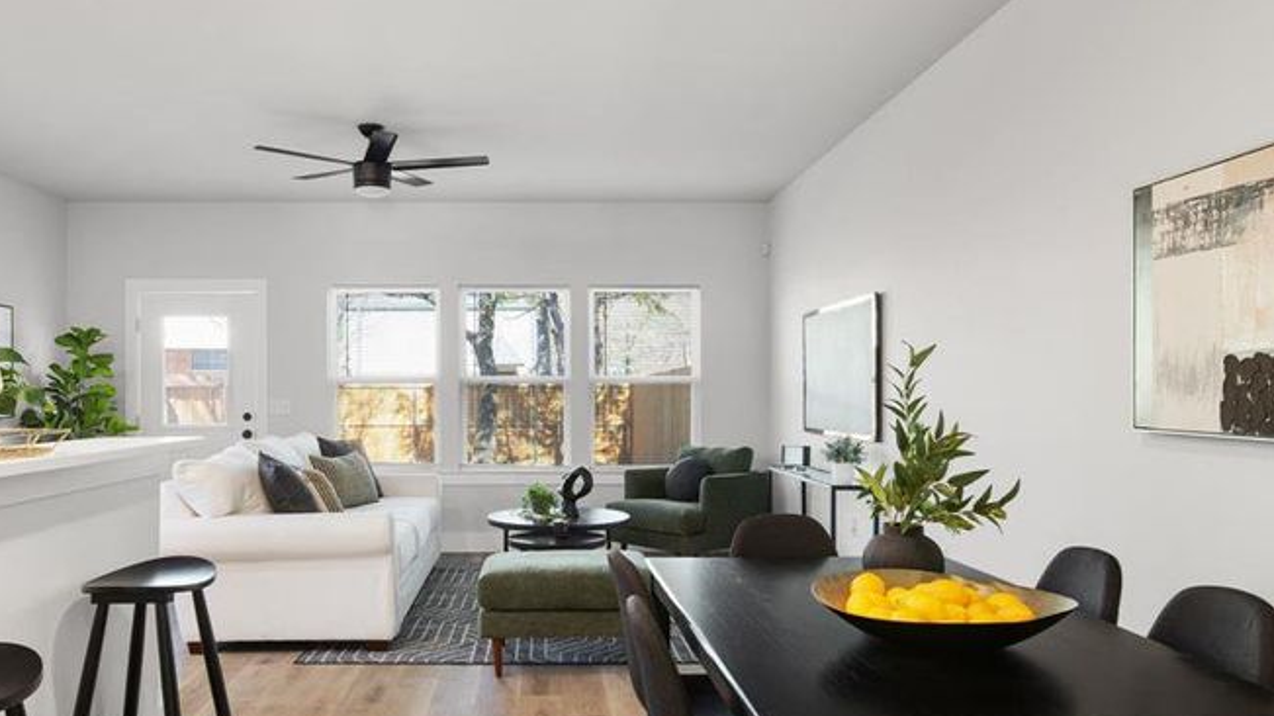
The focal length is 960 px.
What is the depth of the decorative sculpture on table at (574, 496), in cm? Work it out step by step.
Opposite edges: (587, 467), (562, 518)
Real span ≈ 33.9 cm
Span in the image = √((587 - 562)² + (518 - 467)²) = 57 px
Distance from the camera = focal length · real span / span in the image = 960 · 33.9 / 57 = 570.9 cm
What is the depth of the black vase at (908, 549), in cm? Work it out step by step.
Opposite edges: (861, 555), (945, 559)
Real span ≈ 18.2 cm
Span in the image = √((945 - 861)² + (559 - 555)²) = 84 px
Distance from the camera = focal length · real span / span in the image = 960 · 18.2 / 84 = 208.0 cm
